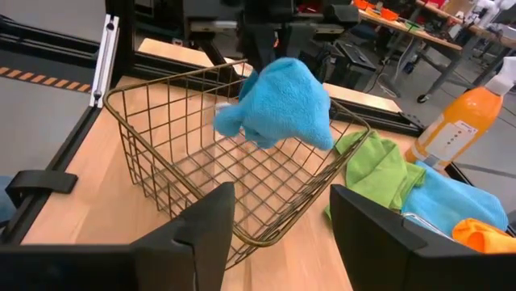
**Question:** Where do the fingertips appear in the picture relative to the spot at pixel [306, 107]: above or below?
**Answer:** Below

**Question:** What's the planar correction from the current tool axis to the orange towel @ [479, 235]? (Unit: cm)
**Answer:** 30.9 cm to the right and 19.8 cm down

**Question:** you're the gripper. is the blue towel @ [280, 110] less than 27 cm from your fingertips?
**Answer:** Yes

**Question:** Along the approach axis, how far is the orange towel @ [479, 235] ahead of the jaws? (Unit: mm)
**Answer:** ~213 mm

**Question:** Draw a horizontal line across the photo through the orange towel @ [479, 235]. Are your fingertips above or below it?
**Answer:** Above

